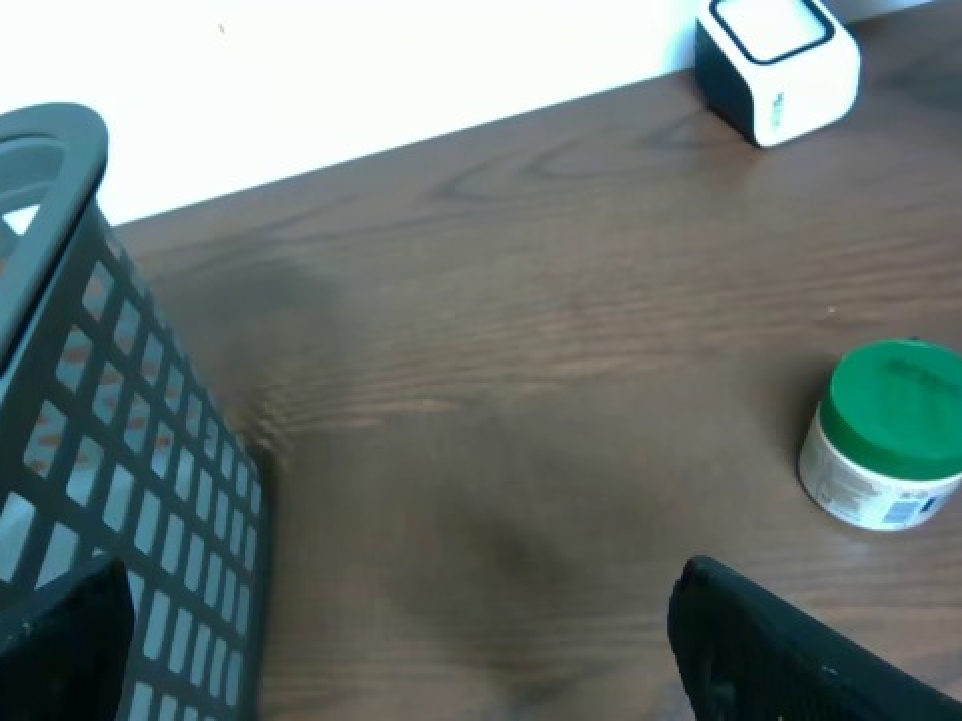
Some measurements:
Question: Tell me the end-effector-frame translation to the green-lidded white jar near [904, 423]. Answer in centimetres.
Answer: Right: 23.3 cm, then down: 8.3 cm, then forward: 18.2 cm.

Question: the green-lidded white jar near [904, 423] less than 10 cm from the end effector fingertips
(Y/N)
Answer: N.

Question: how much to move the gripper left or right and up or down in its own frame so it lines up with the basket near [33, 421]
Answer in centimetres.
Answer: Left: 11.4 cm, then down: 3.5 cm.

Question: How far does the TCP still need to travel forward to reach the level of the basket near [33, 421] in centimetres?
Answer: 10.5 cm.

